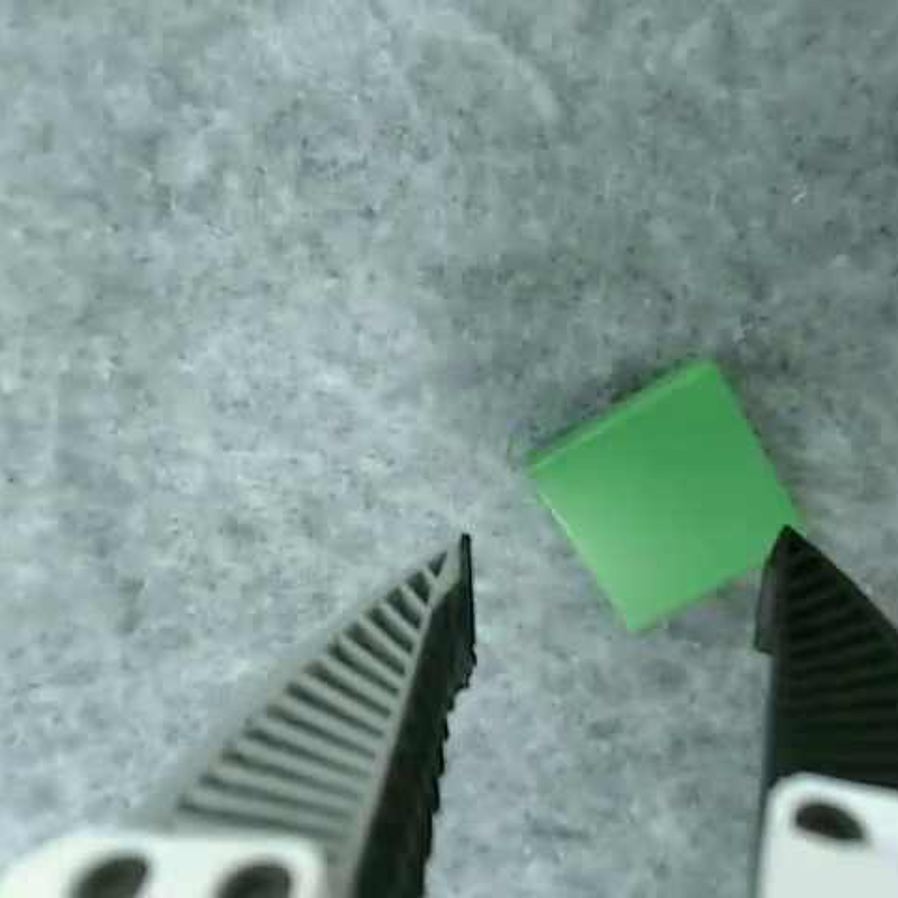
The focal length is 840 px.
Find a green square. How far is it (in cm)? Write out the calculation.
Pixel: (665, 491)
Opposite edges: (615, 406), (720, 586)
Size in the image = sqrt((720 - 615)^2 + (586 - 406)^2) = 208 px
Actual size: about 3.6 cm
Depth = focal length * actual size / size in the image = 840 * 3.6 / 208 = 14.5 cm
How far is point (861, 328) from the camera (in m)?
0.143
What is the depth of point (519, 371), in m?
0.142
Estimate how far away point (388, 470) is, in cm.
14.6
